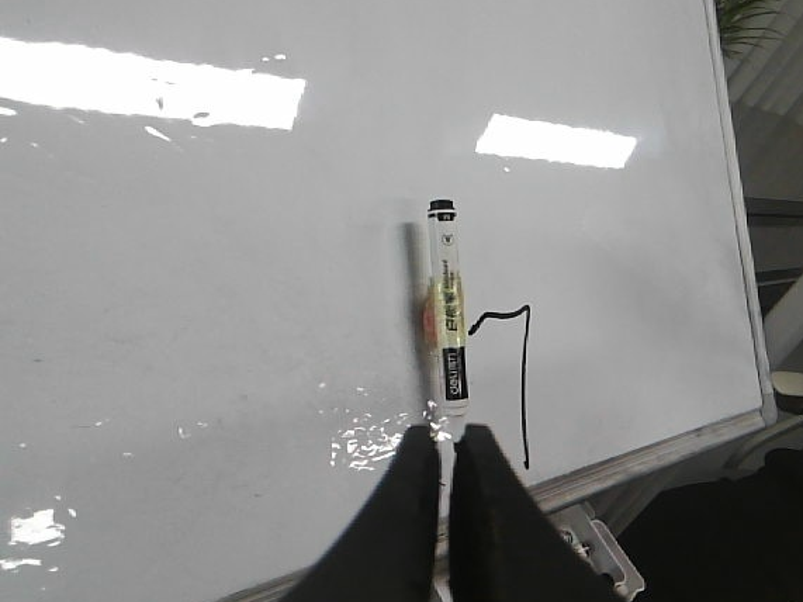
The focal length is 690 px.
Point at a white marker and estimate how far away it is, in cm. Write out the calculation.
Location: (442, 215)
Edge pixels: (440, 200), (456, 416)
Size in the image = √((456 − 440)² + (416 − 200)²) = 217 px
Real size ≈ 12.4 cm
Depth = focal length × real size / size in the image = 690 × 12.4 / 217 = 39.4 cm
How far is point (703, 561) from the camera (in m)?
1.034
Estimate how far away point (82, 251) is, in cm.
29.5
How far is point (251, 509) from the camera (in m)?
0.323
